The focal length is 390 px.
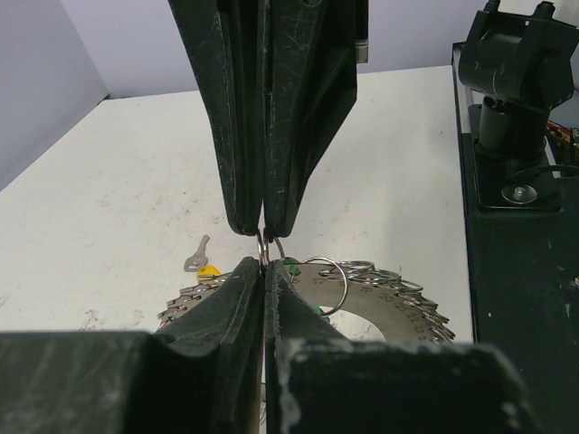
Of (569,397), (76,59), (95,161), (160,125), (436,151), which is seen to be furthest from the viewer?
(76,59)

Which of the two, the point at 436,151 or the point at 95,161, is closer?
the point at 436,151

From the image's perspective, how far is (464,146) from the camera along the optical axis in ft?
1.53

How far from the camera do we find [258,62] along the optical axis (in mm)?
126

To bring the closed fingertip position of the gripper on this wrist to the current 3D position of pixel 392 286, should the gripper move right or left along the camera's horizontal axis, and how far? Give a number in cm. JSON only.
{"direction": "right", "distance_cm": 5.0}

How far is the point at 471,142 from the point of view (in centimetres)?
46.4

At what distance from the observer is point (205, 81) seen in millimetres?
132

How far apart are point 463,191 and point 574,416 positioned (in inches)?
9.07

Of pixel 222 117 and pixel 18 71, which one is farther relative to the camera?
pixel 18 71

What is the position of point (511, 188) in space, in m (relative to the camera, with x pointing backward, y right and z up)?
(-0.395, 0.221, 0.028)

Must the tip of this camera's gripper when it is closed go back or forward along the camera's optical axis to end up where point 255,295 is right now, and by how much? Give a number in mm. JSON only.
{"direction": "back", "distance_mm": 34}

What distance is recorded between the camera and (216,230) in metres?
0.45

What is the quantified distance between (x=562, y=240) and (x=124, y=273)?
0.43m

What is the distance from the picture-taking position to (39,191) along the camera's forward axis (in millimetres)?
610

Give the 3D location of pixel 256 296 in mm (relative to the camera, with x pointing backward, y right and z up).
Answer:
(-117, -10, -24)

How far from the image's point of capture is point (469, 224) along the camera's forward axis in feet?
1.25

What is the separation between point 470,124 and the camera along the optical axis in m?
0.49

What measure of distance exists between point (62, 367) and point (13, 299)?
509 millimetres

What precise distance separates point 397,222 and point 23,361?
1.294ft

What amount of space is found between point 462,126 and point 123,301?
452mm

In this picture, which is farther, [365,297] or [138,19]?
[138,19]

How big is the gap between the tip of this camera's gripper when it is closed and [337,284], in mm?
30

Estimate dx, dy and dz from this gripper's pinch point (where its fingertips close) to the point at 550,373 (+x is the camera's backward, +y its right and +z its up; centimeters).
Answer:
(-12.1, 18.9, -8.9)

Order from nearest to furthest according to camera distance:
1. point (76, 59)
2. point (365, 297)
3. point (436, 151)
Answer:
point (365, 297) < point (436, 151) < point (76, 59)

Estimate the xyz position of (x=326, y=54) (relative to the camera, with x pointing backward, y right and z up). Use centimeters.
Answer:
(-14.9, 1.4, 6.2)

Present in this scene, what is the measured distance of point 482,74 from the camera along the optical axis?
1.206 feet

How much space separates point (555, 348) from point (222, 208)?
35.3 centimetres
